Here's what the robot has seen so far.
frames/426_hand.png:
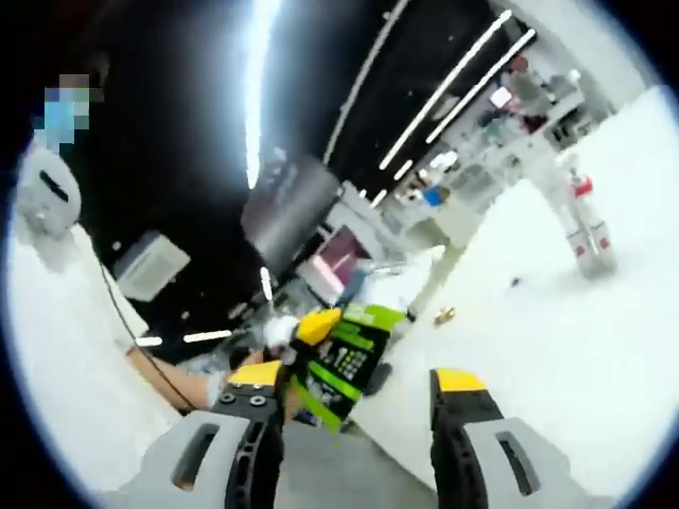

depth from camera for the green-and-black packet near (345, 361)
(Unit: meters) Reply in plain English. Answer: From the viewpoint of this photo, the green-and-black packet near (345, 361) is 0.167 metres away.
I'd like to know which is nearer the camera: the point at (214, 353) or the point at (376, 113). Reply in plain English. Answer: For the point at (214, 353) versus the point at (376, 113), closer to the camera is the point at (376, 113).
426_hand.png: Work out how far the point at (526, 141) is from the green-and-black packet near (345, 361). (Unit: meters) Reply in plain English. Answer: In the real scene, the point at (526, 141) and the green-and-black packet near (345, 361) are separated by 2.444 metres, point to point.
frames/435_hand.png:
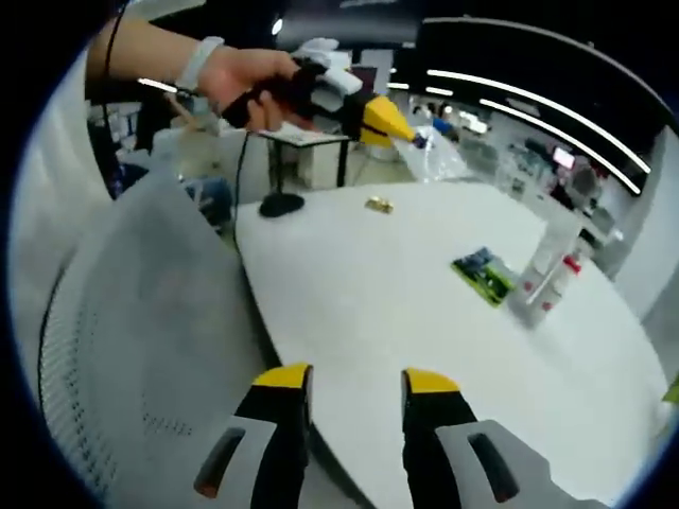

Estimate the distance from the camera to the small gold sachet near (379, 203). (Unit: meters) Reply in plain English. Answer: The small gold sachet near (379, 203) lies at roughly 0.516 metres from the camera.
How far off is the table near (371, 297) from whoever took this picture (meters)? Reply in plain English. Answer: The camera sees the table near (371, 297) at a depth of 0.299 metres.
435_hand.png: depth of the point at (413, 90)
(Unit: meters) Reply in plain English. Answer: The image puts the point at (413, 90) at a depth of 3.887 metres.
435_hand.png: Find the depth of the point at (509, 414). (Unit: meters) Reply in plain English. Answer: The camera sees the point at (509, 414) at a depth of 0.175 metres.
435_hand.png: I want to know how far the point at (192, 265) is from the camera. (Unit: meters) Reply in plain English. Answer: The estimated depth of the point at (192, 265) from the camera is 0.203 metres.
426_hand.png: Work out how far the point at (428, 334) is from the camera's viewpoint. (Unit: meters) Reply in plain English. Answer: The range from the camera to the point at (428, 334) is 0.512 metres.
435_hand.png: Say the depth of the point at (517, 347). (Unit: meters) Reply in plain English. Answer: Seen from the camera, the point at (517, 347) lies at a depth of 0.252 metres.
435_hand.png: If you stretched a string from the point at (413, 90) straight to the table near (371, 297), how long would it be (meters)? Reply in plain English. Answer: Measured point to point, the point at (413, 90) and the table near (371, 297) are 5.583 metres apart.
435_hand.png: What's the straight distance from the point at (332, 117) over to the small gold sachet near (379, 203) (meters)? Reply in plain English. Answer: The point at (332, 117) and the small gold sachet near (379, 203) are 0.354 metres apart.
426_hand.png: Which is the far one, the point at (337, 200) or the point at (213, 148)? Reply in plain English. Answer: When the point at (337, 200) and the point at (213, 148) are compared by camera distance, the farther is the point at (213, 148).
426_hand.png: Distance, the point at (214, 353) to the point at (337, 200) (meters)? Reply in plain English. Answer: The Euclidean distance from the point at (214, 353) to the point at (337, 200) measures 5.381 metres.
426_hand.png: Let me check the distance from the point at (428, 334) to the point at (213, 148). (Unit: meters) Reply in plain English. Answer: The distance of the point at (428, 334) from the point at (213, 148) is about 2.438 metres.
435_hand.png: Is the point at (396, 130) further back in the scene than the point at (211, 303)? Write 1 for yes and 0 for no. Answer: 0
